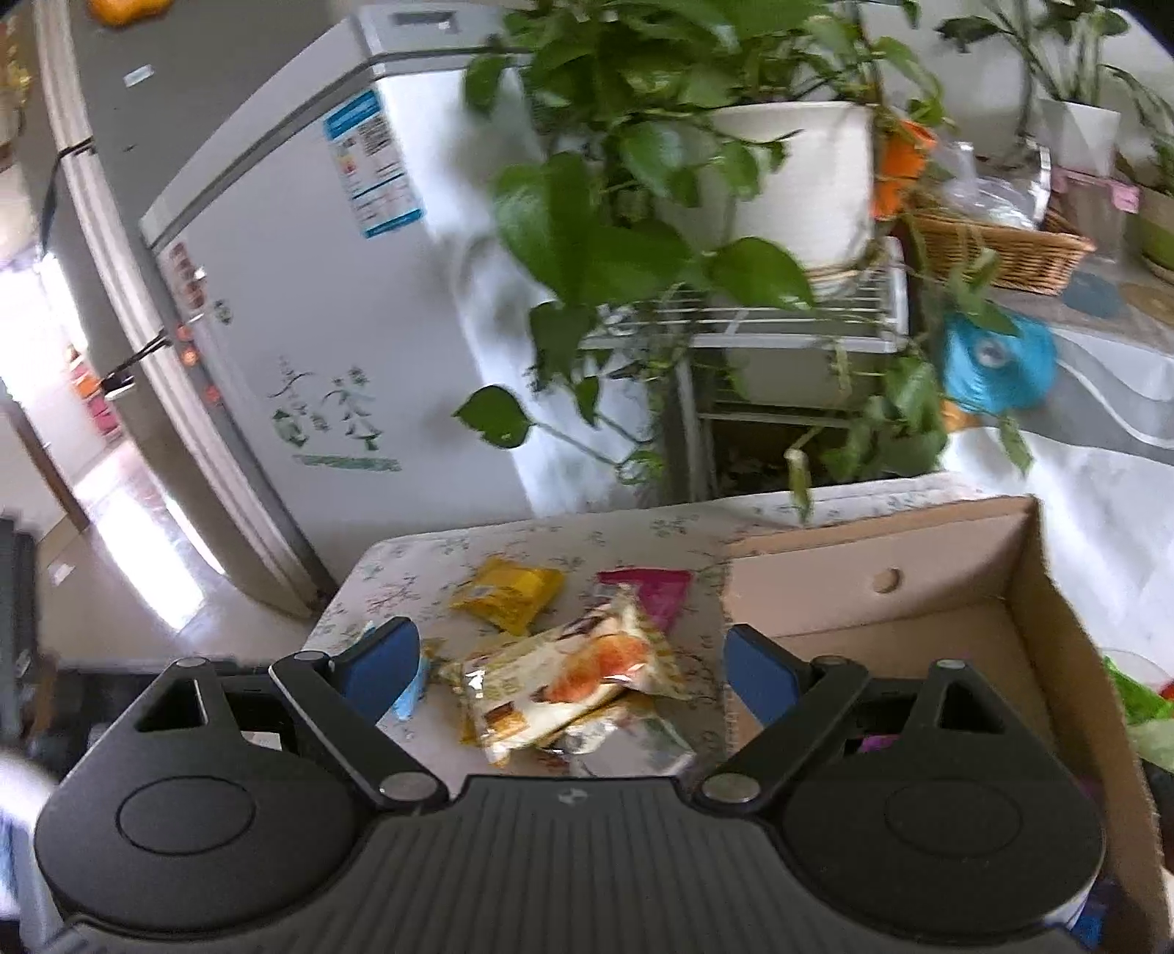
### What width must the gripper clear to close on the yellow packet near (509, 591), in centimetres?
5.1

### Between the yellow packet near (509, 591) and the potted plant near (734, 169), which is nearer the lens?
potted plant

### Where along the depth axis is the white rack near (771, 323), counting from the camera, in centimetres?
33.5

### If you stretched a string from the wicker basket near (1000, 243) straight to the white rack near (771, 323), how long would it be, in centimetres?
23.6

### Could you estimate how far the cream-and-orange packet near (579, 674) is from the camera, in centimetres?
27.2

